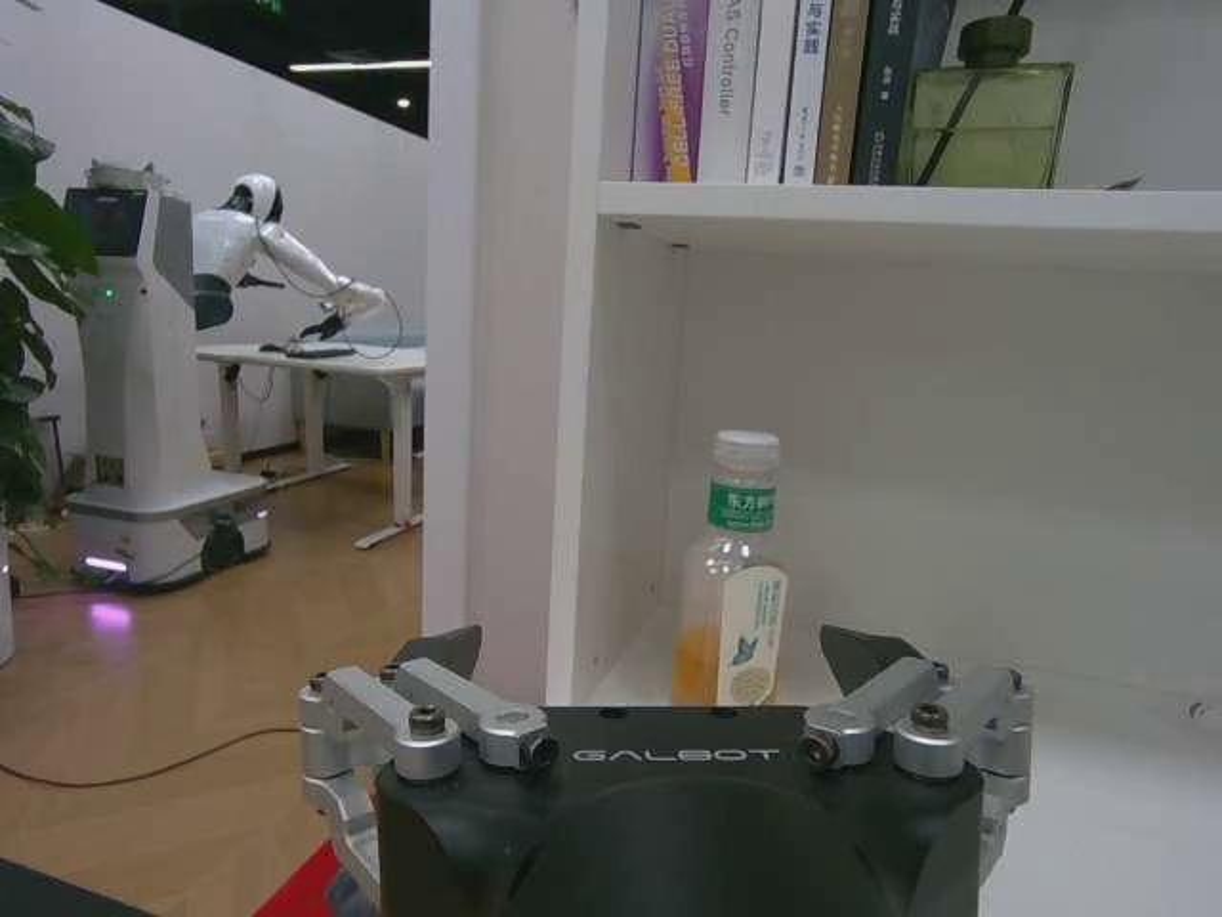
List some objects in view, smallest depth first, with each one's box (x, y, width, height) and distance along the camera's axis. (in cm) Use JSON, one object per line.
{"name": "book", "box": [852, 0, 105, 185], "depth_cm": 41.5}
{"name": "book", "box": [815, 0, 54, 183], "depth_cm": 42.8}
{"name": "book", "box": [783, 0, 49, 183], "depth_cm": 42.8}
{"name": "book", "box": [601, 0, 41, 180], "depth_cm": 43.8}
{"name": "book", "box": [747, 0, 53, 183], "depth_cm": 43.9}
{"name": "book", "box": [697, 0, 63, 183], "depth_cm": 44.2}
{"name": "clear plastic bottle", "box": [674, 430, 113, 275], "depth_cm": 45.0}
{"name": "green glass bottle", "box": [903, 15, 170, 172], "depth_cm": 45.5}
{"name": "book", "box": [632, 0, 76, 181], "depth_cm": 45.7}
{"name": "white robot", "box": [65, 164, 204, 424], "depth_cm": 233.9}
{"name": "white robot", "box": [195, 174, 195, 164], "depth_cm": 263.4}
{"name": "white desk", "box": [197, 344, 229, 206], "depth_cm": 293.5}

